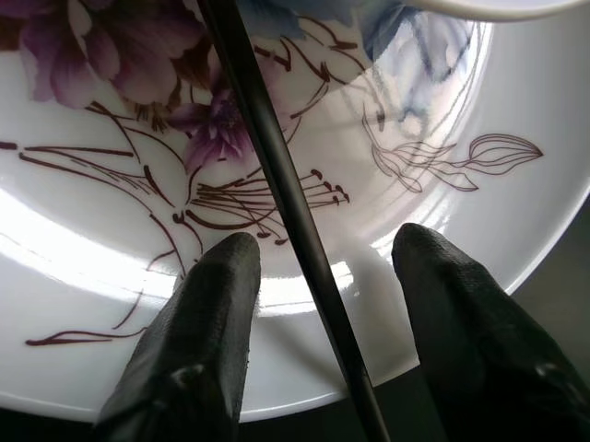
### How far back from the lens is the surface at x=50, y=242? Tell me briefly.
Around 9.2 centimeters.

### Where in the image can you see a thin black chopstick?
x=277, y=184

### depth from camera for the surface at x=177, y=58
Tell me briefly.
Looks like 9.7 centimeters.

